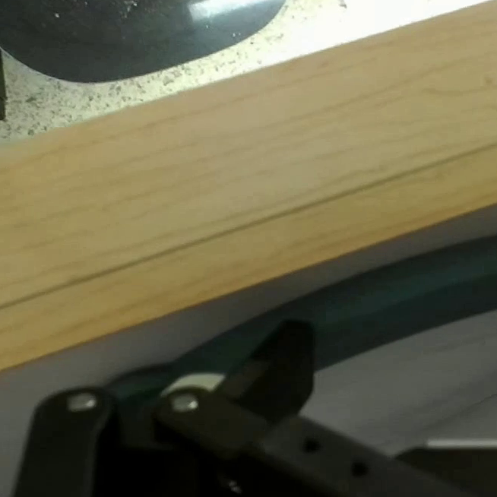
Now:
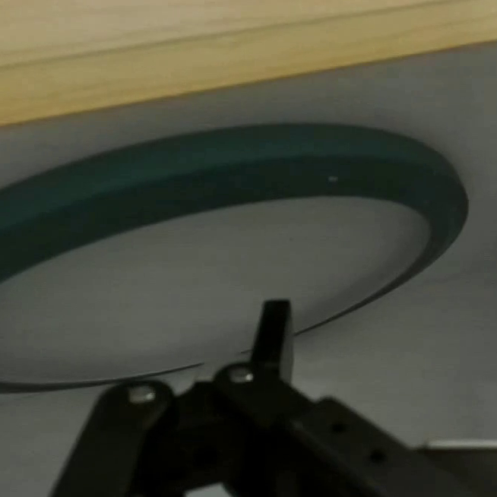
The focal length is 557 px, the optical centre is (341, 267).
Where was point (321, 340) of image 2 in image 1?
[479, 413]
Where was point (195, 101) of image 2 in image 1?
[405, 239]
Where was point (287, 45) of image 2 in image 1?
[490, 169]
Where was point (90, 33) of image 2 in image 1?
[300, 186]
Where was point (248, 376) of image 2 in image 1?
on the gripper
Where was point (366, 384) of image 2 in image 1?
out of view
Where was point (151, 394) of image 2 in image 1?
on the gripper
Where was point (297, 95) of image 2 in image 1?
out of view
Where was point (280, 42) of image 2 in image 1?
[482, 167]
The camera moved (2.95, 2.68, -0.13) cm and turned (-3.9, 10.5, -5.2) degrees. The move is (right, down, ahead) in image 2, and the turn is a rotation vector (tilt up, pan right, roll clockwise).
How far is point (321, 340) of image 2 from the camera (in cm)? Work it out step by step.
Match in image 1: (479, 413)
Lens distortion: small
Without the rotation = (479, 413) rotated by (3.9, -10.5, 5.2) degrees = (362, 377)
Shift in x = 362 - 321 = 41 px
Pixels from centre = 362 - 341 = 21 px
Depth = (focal length * move right - pixels from centre * move ahead) / shift = (557 * 2.95 - 21 * (-0.13)) / 41 = (1643.15 - (-2.73)) / 41 = 1645.88 / 41 = 40.1 cm
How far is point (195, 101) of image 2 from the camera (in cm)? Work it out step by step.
Match in image 1: (405, 239)
Lens distortion: small
Without the rotation = (405, 239) rotated by (3.9, -10.5, 5.2) degrees = (307, 202)
Shift in x = 307 - 195 = 112 px
Pixels from centre = 307 - 341 = -34 px
Depth = (focal length * move right - pixels from centre * move ahead) / shift = (557 * 2.95 - (-34) * (-0.13)) / 112 = (1643.15 - 4.42) / 112 = 1638.73 / 112 = 14.6 cm
